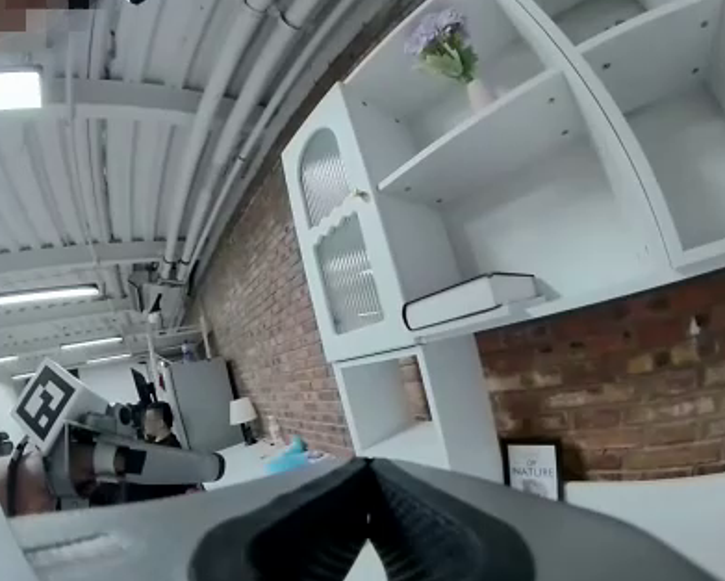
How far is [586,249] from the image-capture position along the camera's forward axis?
506 millimetres

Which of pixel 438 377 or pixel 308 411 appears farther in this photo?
pixel 308 411

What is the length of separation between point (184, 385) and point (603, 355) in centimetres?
267.7

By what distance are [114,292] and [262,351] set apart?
8.987ft

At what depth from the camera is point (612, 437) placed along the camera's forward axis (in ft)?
1.611

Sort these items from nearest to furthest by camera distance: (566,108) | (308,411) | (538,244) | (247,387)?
(566,108), (538,244), (308,411), (247,387)

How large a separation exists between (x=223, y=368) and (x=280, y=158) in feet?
6.002

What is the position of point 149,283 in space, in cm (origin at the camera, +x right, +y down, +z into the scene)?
(-249.1, -13.9, 284.4)

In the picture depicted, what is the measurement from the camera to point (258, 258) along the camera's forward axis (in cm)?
180.1

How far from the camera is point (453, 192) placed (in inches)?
26.08

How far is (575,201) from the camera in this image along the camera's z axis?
1.692 feet

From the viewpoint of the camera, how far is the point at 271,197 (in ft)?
5.513

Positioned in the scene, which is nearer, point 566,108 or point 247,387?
point 566,108

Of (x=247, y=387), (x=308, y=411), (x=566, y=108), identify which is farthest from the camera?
(x=247, y=387)

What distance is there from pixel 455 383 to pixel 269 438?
1.825 meters

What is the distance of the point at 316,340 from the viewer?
4.740 ft

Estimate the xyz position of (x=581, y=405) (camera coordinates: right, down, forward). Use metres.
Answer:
(0.549, 0.275, 0.557)

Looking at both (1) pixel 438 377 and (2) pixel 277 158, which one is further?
(2) pixel 277 158

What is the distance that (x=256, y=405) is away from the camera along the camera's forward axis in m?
1.956

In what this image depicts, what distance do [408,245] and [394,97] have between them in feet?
1.439

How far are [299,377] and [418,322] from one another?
4.070ft

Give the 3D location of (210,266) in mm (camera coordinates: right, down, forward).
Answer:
(-1395, -243, 2414)

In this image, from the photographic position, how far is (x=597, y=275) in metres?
0.491
